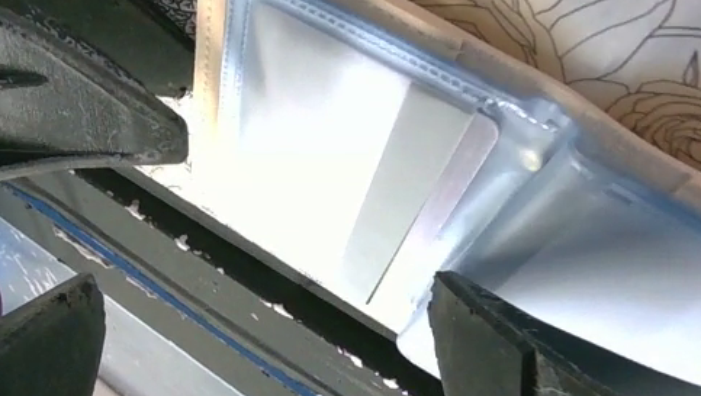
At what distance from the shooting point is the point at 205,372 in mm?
358

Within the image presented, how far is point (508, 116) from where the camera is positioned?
0.12m

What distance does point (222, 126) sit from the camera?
166 millimetres

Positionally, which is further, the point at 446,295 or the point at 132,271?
the point at 132,271

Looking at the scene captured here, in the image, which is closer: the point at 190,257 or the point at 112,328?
the point at 190,257

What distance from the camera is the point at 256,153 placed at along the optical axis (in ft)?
0.54

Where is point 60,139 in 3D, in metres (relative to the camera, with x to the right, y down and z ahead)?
(-0.065, -0.013, 0.134)

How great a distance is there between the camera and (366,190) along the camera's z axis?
0.15m

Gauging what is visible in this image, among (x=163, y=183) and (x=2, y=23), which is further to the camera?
(x=163, y=183)

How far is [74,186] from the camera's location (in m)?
0.28

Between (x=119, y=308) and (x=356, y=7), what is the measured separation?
30.8cm

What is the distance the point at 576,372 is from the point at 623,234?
4.2cm

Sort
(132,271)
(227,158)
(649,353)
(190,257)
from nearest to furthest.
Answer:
(649,353)
(227,158)
(190,257)
(132,271)

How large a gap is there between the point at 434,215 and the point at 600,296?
0.04 m

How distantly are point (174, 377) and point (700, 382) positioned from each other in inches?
13.65

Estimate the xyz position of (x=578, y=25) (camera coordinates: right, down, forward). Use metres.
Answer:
(0.037, -0.028, 0.108)

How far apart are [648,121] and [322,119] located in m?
0.06

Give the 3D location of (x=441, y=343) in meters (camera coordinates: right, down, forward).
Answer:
(0.020, 0.033, 0.144)

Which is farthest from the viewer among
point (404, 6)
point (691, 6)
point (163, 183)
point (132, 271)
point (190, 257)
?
point (132, 271)

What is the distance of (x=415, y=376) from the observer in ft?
0.75

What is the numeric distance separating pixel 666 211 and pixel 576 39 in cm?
3.4

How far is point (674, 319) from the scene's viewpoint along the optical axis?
5.13 inches

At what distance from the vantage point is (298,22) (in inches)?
5.06
